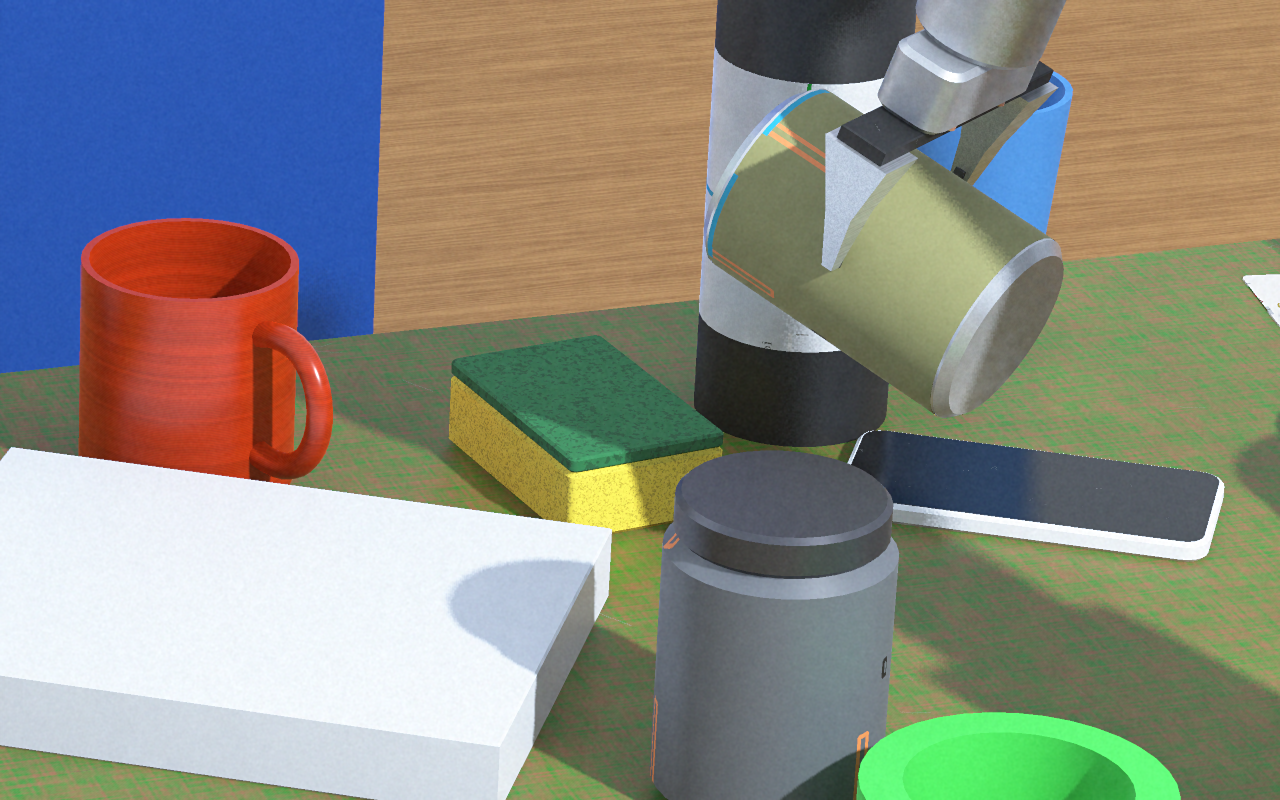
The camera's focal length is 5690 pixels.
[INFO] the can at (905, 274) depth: 197 centimeters
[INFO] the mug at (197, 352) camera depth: 209 centimeters
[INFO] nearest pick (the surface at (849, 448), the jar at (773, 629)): the jar at (773, 629)
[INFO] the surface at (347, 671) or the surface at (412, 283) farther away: the surface at (412, 283)
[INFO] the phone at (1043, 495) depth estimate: 215 centimeters
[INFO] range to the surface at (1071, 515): 214 centimeters
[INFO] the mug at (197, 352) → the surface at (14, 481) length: 8 centimeters
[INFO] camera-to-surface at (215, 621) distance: 197 centimeters
